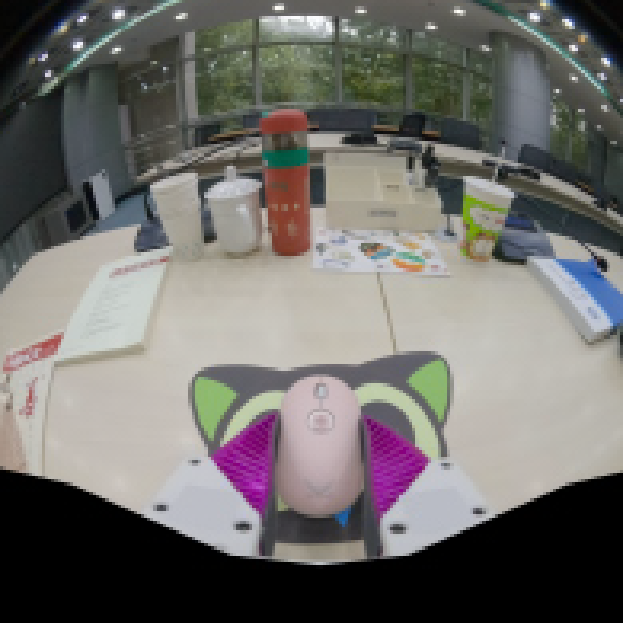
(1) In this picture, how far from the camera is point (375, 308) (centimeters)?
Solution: Around 33.3 centimeters
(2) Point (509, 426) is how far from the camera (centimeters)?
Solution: Around 19.8 centimeters
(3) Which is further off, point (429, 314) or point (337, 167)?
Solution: Point (337, 167)
